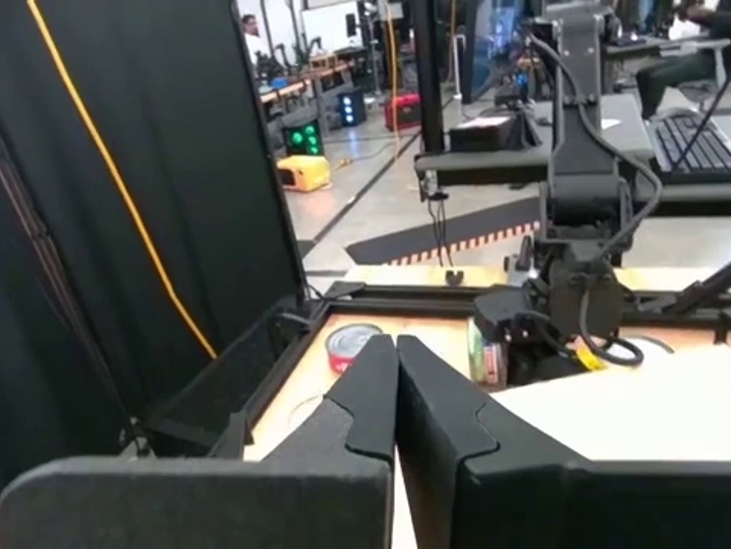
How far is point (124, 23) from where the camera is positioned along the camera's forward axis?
1546mm

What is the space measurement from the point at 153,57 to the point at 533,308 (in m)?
1.605

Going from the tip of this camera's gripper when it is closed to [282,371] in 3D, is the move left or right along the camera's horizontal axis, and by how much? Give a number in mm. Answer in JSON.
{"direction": "left", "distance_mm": 126}

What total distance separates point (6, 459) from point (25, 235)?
29.05 inches

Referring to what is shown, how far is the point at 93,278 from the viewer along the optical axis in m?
1.744

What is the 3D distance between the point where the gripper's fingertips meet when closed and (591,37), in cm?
55.1

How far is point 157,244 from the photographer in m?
1.789

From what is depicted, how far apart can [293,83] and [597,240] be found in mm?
5289

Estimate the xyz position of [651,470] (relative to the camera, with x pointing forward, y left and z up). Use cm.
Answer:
(3.5, -2.0, -1.4)

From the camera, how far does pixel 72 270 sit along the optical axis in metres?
1.695

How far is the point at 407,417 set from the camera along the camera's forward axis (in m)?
0.087

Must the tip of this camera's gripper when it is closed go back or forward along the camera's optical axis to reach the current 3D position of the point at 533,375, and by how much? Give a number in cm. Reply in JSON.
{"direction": "forward", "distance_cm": 44.8}

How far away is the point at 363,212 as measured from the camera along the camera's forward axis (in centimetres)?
419.0

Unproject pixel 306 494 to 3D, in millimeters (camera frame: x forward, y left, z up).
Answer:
(35, 4, -16)

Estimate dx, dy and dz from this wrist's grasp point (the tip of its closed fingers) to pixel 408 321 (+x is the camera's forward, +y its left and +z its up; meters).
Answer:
(0.689, -0.063, -0.055)

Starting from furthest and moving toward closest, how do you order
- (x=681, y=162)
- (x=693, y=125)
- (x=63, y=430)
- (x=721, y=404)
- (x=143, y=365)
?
(x=143, y=365)
(x=63, y=430)
(x=693, y=125)
(x=681, y=162)
(x=721, y=404)

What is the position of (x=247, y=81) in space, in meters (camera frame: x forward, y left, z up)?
(1.822, 0.441, 0.717)

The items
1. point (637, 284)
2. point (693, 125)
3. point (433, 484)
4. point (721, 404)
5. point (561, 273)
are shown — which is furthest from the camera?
point (693, 125)

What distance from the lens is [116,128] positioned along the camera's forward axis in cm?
161.0

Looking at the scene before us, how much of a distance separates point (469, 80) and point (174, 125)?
1065mm

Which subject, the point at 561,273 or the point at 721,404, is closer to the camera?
the point at 721,404

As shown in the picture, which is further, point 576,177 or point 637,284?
point 637,284

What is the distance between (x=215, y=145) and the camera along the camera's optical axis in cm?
181.3

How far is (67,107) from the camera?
1552mm

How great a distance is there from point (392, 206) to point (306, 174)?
1.166 m

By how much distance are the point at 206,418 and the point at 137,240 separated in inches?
38.04
